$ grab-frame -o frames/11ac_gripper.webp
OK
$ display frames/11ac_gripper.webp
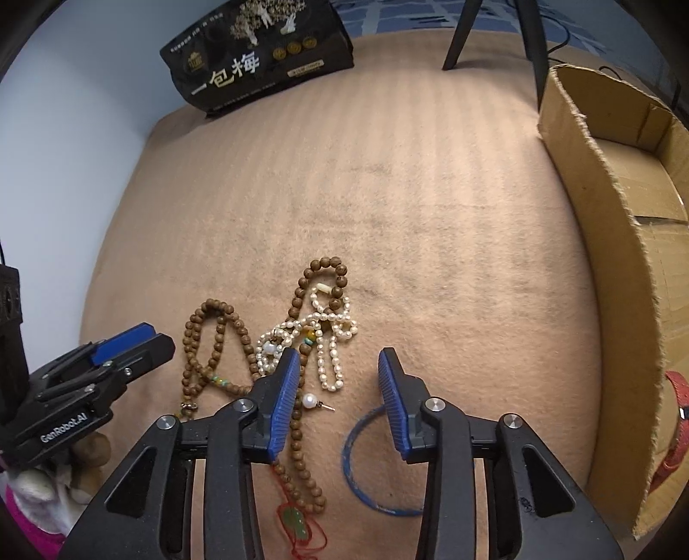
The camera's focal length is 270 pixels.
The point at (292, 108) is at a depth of 24.1 centimetres.
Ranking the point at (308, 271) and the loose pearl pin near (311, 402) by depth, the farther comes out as the point at (308, 271).
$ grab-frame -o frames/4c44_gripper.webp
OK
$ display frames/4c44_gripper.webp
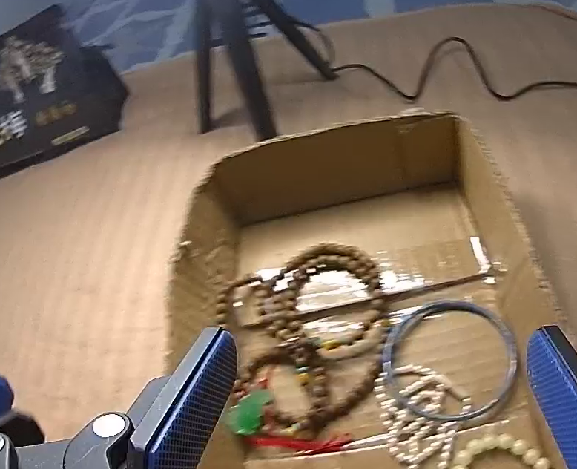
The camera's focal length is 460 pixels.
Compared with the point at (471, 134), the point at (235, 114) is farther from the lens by 17.9 centimetres.
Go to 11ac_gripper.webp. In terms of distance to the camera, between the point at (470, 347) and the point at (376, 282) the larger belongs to the point at (376, 282).
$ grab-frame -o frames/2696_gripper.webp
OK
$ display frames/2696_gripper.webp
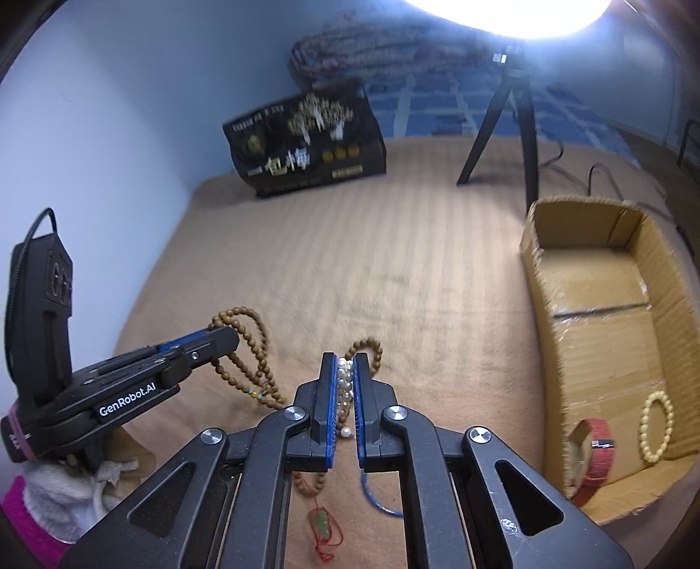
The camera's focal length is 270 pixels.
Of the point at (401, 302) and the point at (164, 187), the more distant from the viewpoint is the point at (164, 187).
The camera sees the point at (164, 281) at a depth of 41.5 centimetres.
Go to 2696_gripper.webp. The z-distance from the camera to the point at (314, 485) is 17.8 centimetres.
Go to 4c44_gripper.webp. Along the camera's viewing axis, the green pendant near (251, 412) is 23.4 centimetres out.
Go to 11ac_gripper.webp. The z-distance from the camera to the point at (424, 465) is 10.8 centimetres.
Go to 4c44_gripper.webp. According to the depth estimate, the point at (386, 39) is 41.5 centimetres from the camera.
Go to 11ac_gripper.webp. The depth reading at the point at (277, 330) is 15.2 centimetres.
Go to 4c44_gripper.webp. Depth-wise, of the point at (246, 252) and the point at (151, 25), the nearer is the point at (246, 252).
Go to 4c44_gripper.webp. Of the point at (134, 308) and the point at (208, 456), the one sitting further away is the point at (134, 308).
